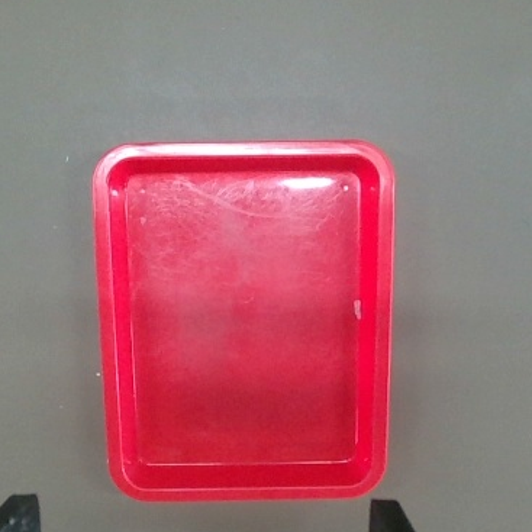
(1) How about the tray at 245,252, does it exceed 20 cm across? Yes or no?
Solution: Yes.
(2) If I'm looking through this camera, how far away is the tray at 245,252?
Solution: 53.0 cm.
